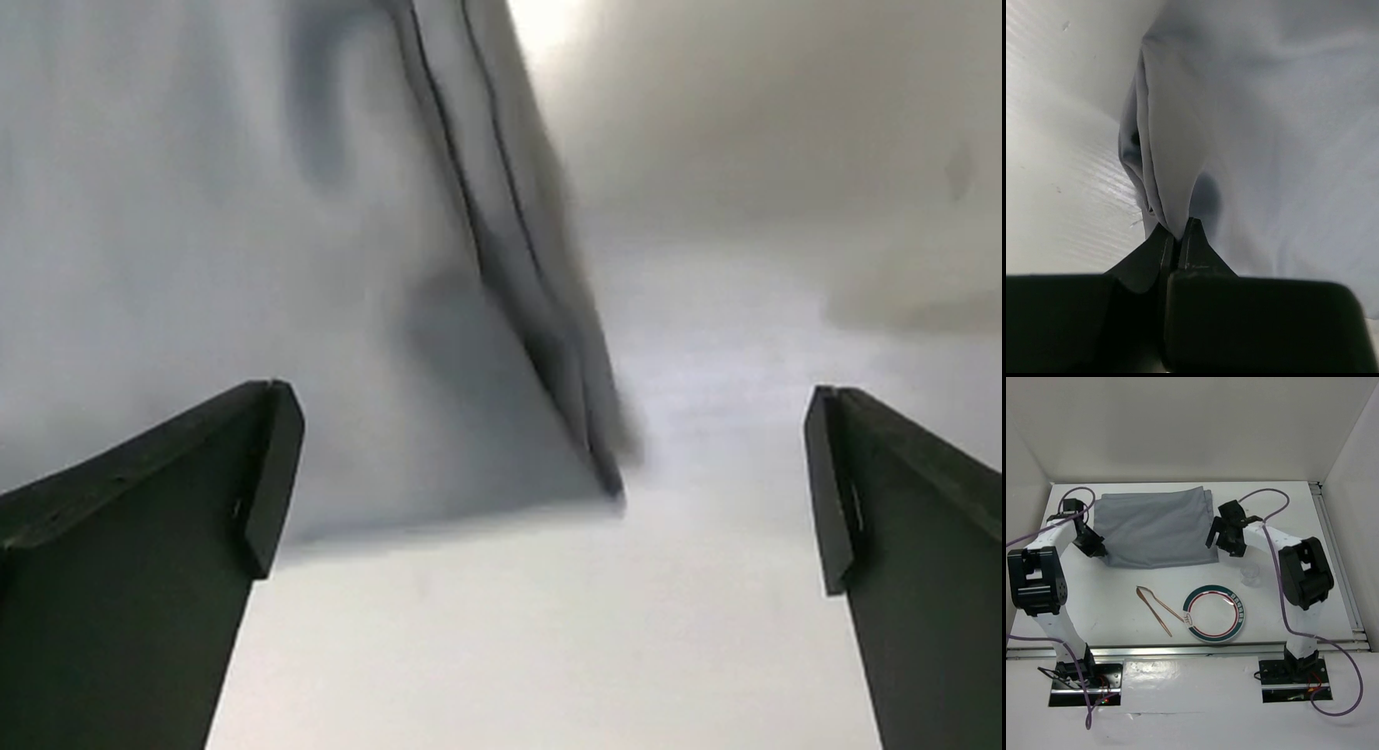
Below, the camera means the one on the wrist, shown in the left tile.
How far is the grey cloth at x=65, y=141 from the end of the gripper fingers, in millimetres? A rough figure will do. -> approximately 116 millimeters
